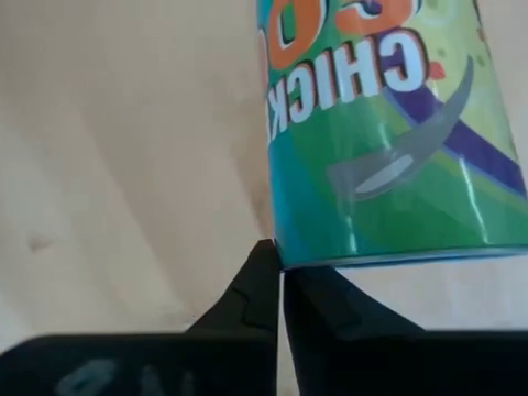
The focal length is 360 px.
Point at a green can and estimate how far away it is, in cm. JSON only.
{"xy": [397, 180], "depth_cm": 6.9}
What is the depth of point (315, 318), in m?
0.07
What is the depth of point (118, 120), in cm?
26.5
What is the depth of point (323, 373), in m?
0.07
